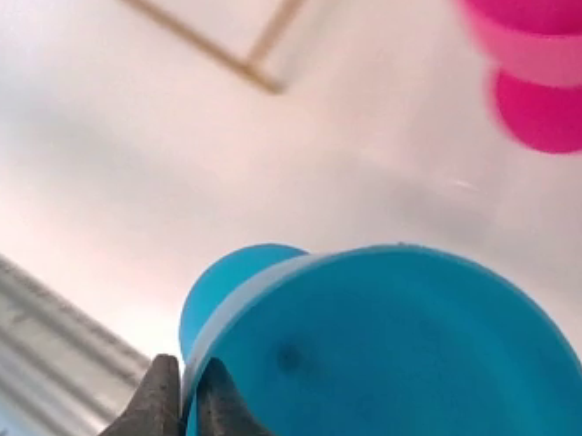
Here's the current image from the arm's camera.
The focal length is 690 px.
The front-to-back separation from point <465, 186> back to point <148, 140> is 6.8 centimetres.
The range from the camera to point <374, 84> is 40.3 centimetres.
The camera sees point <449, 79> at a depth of 39.0 centimetres.
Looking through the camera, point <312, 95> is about 41.5 centimetres away.
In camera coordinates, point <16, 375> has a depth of 45.7 centimetres.
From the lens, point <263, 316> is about 16.6 centimetres away.
